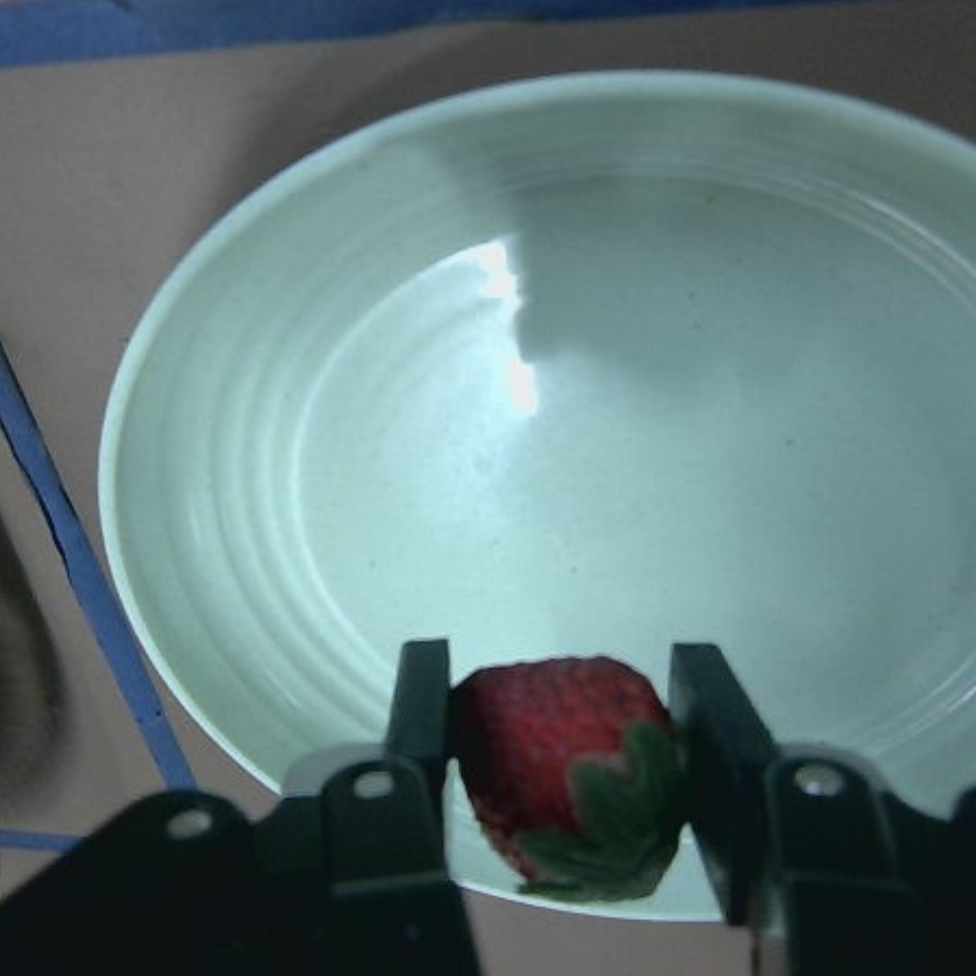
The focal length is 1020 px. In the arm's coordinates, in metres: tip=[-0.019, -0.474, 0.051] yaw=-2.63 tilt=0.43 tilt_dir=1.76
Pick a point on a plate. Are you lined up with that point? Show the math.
Plate: pixel (629, 361)
Where the gripper would land: (565, 697)
Offset right in the picture: about 0.006 m
Offset up in the picture: about 0.036 m
Picture right, in the arm's axes = (cos(yaw), sin(yaw)) = (cos(-2.63), sin(-2.63)) = (-0.872, -0.490)
Picture up, in the arm's axes = (-sin(yaw), cos(yaw)) = (0.490, -0.872)
Move = offset right * picture right + offset up * picture up = 0.006 * (-0.872, -0.490) + 0.036 * (0.490, -0.872) = (0.012, -0.034) m
Target = tip + move = (-0.019, -0.474) + (0.012, -0.034) = (-0.007, -0.508) m
Length of the move = sqrt(0.012^2 + (-0.034)^2) = 0.036 m
Lined up (within 0.02 m)? 0.036 >= 0.02, so no
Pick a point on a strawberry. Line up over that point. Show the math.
Strawberry: pixel (566, 748)
Where the gripper would land: (565, 697)
Offset right in the picture: about 0.003 m
Offset up in the picture: about 0.021 m (as if seen from straight overhead; perspective puts the point's pixel below the landing spot)
Picture right, in the arm's axes = (cos(yaw), sin(yaw)) = (cos(-2.63), sin(-2.63)) = (-0.872, -0.490)
Picture up, in the arm's axes = (-sin(yaw), cos(yaw)) = (0.490, -0.872)
Move = offset right * picture right + offset up * picture up = 0.003 * (-0.872, -0.490) + 0.021 * (0.490, -0.872) = (0.008, -0.020) m
Target = tip + move = (-0.019, -0.474) + (0.008, -0.020) = (-0.011, -0.494) m
Length of the move = sqrt(0.008^2 + (-0.020)^2) = 0.022 m
Lined up before moving (within 0.02 m)? 0.022 >= 0.02, so no
